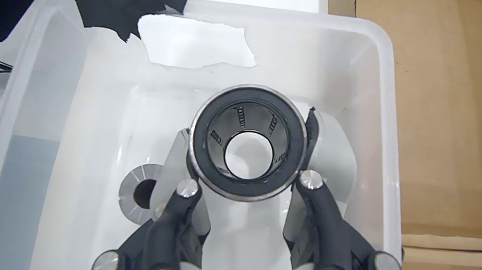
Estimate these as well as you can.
The real-world width of the cylindrical bearing is close to 51 mm.
Of the small metal disc and the cylindrical bearing, the one farther from the camera is the small metal disc.
The Euclidean distance from the small metal disc near [129, 179] to the cylindrical bearing near [249, 186] measures 93 mm.
